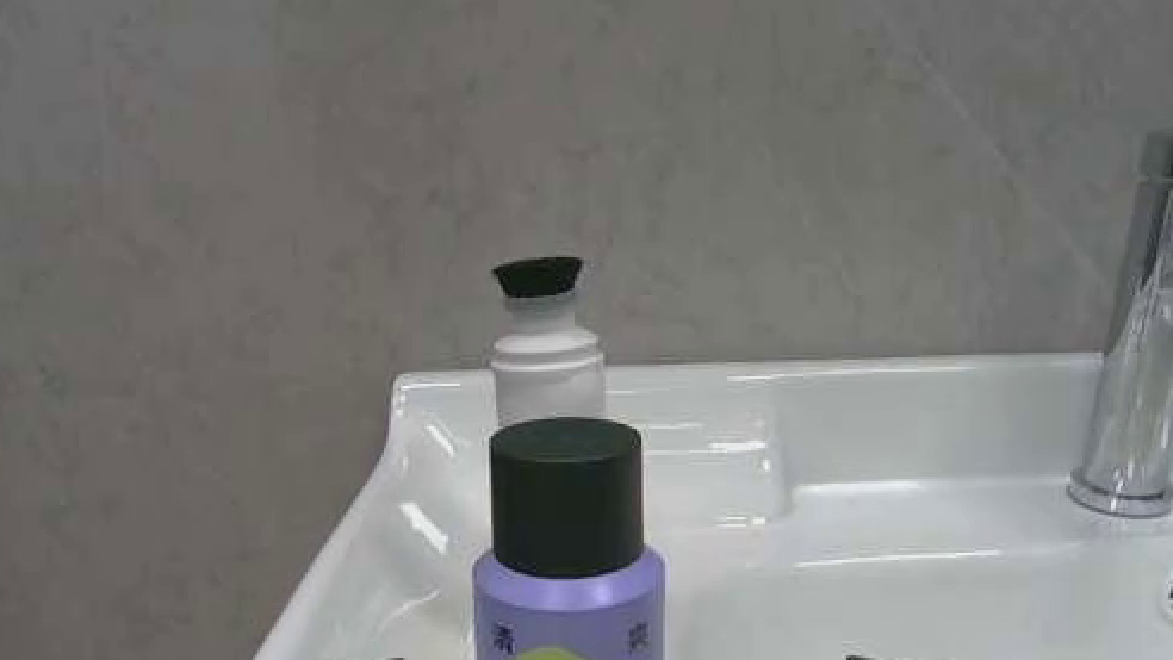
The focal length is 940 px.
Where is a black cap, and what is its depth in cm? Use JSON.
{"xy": [566, 472], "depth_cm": 19.7}
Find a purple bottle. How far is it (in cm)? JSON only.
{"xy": [566, 580], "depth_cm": 20.4}
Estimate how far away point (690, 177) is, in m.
0.515
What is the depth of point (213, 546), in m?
0.570
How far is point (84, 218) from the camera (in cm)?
51.3
